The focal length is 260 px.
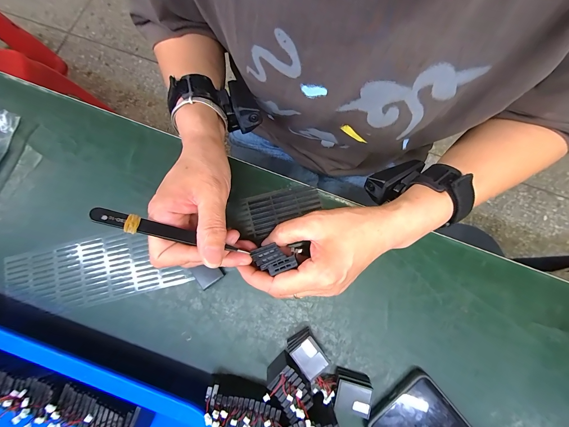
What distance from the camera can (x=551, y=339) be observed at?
0.260 meters

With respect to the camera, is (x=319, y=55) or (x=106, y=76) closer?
(x=319, y=55)

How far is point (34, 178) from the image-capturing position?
0.291 metres

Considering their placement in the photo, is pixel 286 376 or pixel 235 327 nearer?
pixel 286 376

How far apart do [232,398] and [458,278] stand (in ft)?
0.803

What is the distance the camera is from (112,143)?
0.293 m

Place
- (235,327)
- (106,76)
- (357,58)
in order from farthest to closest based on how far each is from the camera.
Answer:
(106,76) > (235,327) > (357,58)

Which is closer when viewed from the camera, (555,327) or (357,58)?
(357,58)

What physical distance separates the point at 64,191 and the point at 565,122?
506mm

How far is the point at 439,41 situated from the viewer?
0.618 feet

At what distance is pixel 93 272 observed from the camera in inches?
10.67

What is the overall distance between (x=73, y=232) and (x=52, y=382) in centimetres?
13.8

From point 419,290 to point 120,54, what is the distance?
1441 millimetres

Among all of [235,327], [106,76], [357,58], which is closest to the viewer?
[357,58]

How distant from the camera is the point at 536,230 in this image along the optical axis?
973 mm

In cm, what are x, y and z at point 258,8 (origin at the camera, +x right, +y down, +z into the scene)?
(-2.1, -16.5, 21.0)

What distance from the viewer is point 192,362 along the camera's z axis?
25.9cm

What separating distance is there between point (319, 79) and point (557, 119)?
21.8 cm

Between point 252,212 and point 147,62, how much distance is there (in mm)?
1203

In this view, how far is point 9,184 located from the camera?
28.7cm

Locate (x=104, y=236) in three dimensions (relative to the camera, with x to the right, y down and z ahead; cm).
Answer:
(-19.2, 2.4, 27.7)

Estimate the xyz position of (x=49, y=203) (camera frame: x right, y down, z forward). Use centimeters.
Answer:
(-25.8, -1.1, 28.5)

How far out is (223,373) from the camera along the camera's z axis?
257mm
